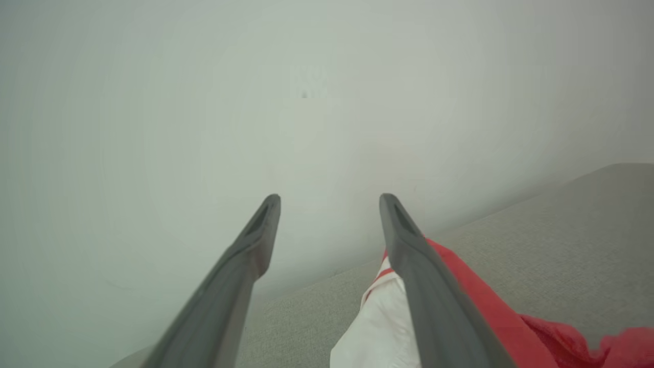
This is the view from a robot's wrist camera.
**Question:** Depth to the point at (123,261), please.
**Answer:** Approximately 0.403 m.

**Question:** Please give distance of the point at (527,22) from the point at (85,95).
**Answer:** Approximately 0.716 m.

**Question:** Estimate how far from the lens the point at (555,67) is.
**Answer:** Approximately 0.470 m.

**Question:** When you look at this photo, can you tell me which of the two, the point at (422,293) or the point at (85,95), is positioned farther away from the camera that took it?
**Answer:** The point at (85,95).

**Question:** Is the point at (72,126) nearer the camera than the point at (527,22), or is it the reverse?
**Answer:** The point at (72,126).

